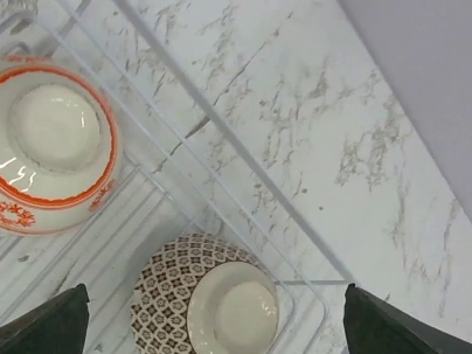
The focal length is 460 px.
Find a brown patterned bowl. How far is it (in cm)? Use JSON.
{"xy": [205, 306], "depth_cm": 29.4}
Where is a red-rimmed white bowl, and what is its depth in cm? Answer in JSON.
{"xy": [26, 145], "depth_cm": 23.6}
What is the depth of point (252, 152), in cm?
40.8
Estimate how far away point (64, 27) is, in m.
0.321
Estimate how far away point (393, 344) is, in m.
0.108
